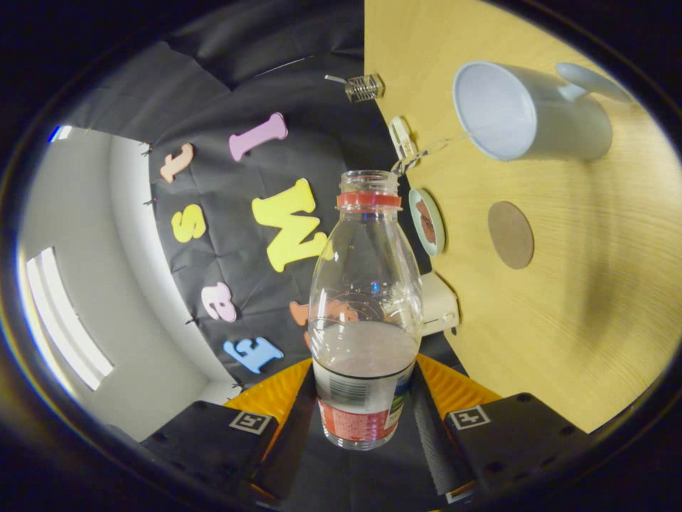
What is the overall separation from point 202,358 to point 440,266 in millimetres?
1613

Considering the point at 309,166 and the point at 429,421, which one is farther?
the point at 309,166

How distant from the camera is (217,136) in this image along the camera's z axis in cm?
77.4

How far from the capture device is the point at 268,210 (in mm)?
848

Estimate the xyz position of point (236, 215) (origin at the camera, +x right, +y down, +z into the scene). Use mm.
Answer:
(-435, -192, 885)

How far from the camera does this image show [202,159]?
2.684 ft

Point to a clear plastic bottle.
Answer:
[364, 313]

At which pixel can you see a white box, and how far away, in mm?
[440, 306], 507 mm

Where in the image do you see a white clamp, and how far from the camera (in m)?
[401, 139], 0.494 m

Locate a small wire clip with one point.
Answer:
[364, 87]

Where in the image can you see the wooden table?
(595,319)

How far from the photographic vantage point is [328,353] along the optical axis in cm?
9.8

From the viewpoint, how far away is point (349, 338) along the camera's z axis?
9.4 centimetres

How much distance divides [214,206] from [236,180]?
0.557ft

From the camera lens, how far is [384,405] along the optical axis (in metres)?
0.095

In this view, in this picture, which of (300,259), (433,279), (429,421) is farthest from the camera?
(300,259)

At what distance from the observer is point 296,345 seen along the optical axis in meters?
0.987

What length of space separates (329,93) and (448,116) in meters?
0.646

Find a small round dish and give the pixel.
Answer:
(429, 221)

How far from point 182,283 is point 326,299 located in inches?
50.45

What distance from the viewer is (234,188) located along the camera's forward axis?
0.851 metres

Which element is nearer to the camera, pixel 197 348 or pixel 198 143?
pixel 198 143

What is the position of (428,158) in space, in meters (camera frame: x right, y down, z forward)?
(0.183, -0.244, 0.439)
